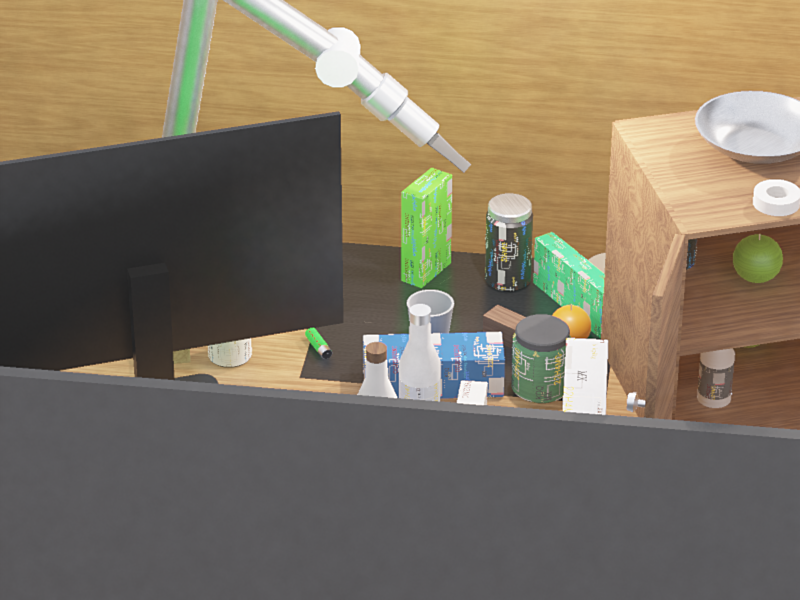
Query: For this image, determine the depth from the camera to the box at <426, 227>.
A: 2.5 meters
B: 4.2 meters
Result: B: 4.2 meters
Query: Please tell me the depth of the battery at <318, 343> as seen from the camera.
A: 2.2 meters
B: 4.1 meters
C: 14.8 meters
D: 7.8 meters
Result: B: 4.1 meters
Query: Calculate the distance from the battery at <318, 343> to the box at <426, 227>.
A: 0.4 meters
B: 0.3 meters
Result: B: 0.3 meters
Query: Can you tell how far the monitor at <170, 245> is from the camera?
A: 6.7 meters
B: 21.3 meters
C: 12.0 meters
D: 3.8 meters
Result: D: 3.8 meters
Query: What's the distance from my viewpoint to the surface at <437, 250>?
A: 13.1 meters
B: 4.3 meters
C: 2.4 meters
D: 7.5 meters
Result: B: 4.3 meters
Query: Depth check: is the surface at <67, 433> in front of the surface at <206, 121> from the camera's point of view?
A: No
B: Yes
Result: B: Yes
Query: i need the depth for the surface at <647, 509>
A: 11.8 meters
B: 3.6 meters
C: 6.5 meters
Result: B: 3.6 meters
